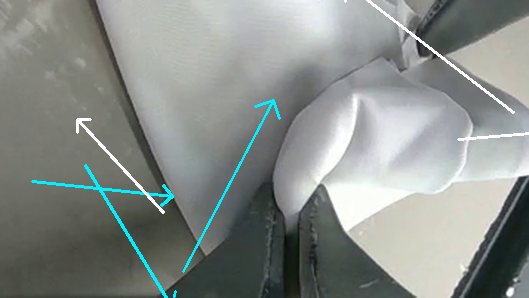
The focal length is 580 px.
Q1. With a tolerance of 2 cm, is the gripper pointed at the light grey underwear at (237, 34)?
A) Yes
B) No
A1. B)

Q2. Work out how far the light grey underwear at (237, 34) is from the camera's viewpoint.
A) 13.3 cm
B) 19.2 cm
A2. A)

